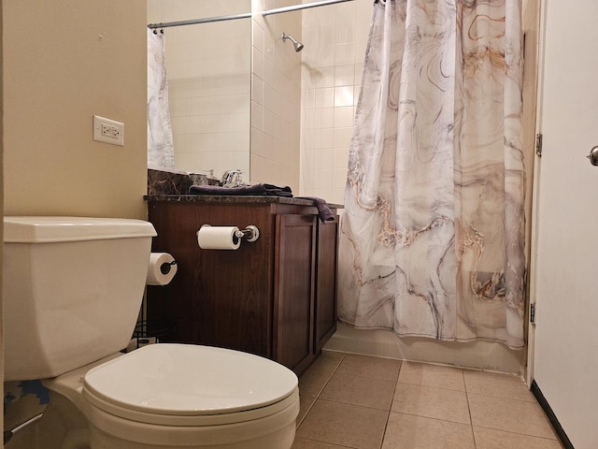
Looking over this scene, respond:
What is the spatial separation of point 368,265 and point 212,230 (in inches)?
46.5

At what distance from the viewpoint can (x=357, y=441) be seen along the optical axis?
1.47m

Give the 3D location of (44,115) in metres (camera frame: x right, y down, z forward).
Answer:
(-0.71, -0.30, 1.14)

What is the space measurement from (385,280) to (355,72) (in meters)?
1.57

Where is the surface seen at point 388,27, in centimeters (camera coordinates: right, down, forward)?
(49, -107, 223)

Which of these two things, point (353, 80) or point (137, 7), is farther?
point (353, 80)

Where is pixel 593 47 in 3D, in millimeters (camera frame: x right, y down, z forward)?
(898, -539, 1250)

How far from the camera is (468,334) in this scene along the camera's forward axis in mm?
2133

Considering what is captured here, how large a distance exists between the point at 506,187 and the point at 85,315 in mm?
1903

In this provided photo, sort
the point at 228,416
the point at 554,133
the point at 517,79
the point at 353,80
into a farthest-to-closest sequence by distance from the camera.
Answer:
the point at 353,80 → the point at 517,79 → the point at 554,133 → the point at 228,416

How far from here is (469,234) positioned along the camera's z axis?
84.3 inches

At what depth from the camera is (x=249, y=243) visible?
1.40 m

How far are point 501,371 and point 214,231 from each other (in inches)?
67.5

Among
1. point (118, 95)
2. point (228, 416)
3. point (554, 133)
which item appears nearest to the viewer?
point (228, 416)

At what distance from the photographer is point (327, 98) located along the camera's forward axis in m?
3.05

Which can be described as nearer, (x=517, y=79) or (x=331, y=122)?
(x=517, y=79)

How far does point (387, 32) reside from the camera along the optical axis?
87.9 inches

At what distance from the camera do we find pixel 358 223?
2.29 meters

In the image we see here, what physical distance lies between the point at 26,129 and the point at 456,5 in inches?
80.0

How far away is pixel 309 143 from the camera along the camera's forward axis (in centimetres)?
311

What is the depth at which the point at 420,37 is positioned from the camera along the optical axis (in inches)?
85.4

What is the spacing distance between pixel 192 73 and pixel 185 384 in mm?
1582

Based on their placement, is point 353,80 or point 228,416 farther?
point 353,80
